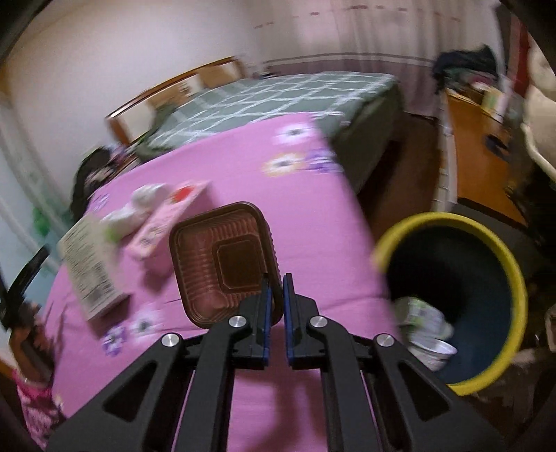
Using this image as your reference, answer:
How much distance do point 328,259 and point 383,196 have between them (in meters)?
1.328

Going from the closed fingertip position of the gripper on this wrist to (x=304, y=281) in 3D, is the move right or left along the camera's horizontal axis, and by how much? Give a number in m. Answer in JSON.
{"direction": "right", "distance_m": 0.023}

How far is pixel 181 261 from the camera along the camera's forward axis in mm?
126

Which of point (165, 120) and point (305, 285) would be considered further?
point (165, 120)

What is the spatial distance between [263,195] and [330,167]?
9.6 centimetres

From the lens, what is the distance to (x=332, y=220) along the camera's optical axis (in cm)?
21.4

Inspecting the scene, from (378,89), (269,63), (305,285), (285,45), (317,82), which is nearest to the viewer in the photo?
(305,285)

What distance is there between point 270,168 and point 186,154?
0.225m

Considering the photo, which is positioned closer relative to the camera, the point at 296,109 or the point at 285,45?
the point at 296,109

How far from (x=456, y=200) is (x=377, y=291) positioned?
0.478 m

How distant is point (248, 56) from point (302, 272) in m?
3.514

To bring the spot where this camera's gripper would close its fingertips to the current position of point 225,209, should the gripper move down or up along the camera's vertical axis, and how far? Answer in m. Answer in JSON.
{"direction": "up", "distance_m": 0.047}

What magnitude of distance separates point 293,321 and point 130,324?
0.213 m

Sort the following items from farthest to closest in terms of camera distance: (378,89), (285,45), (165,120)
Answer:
(285,45)
(165,120)
(378,89)

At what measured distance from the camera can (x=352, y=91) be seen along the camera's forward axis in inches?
42.07

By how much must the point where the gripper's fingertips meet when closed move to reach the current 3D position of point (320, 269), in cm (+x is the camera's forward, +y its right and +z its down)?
(5.0, 3.7, 0.0)

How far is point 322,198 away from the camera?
24.0 cm

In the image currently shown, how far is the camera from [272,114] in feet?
3.426

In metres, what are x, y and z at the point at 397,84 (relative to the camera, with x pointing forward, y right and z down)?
(1.362, 1.090, -1.284)

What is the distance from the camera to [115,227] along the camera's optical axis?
0.271m

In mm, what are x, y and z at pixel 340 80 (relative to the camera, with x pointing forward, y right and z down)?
(1406, 535, -1222)

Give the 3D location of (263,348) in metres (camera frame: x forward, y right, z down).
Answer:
(0.065, -0.004, 0.042)

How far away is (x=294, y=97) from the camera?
122.0 cm

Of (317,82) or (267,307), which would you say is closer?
(267,307)

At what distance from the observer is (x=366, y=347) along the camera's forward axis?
6.4cm

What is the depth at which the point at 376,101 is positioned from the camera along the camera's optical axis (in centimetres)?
106.3

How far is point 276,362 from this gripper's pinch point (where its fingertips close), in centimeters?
6.3
